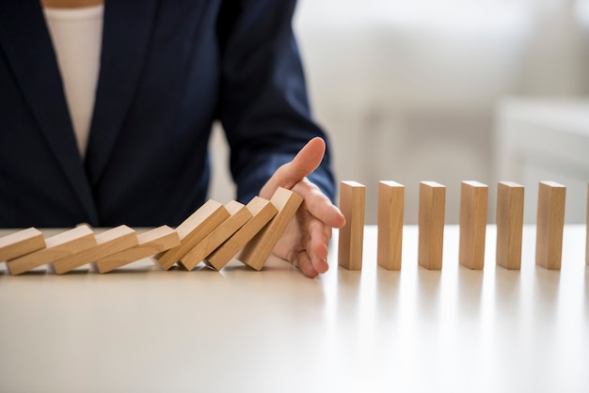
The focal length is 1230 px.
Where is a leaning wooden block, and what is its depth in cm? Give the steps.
Position in the image: (55, 249)
Opposite edges: (8, 270), (93, 232)
Span in pixels = √((93 − 8)² + (270 − 232)²) = 93 px
Real span ≈ 7.7 cm
Distance from the camera = focal length × real span ÷ span in pixels = 1230 × 7.7 ÷ 93 = 101.8 cm
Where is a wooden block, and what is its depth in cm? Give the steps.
Position in the image: (390, 224)
Opposite edges: (390, 181), (390, 269)
Span in pixels = 269 − 181 = 88 px
Real span ≈ 7.6 cm
Distance from the camera = focal length × real span ÷ span in pixels = 1230 × 7.6 ÷ 88 = 106.2 cm
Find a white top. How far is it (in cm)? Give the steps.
Position in the image: (78, 61)
Opposite edges: (74, 8), (84, 155)
Span in pixels = √((84 − 74)² + (155 − 8)²) = 147 px
Real span ≈ 16.8 cm
Distance from the camera = focal length × real span ÷ span in pixels = 1230 × 16.8 ÷ 147 = 140.6 cm
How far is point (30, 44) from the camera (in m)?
1.352
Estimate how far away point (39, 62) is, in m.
1.356
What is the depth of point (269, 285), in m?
1.018
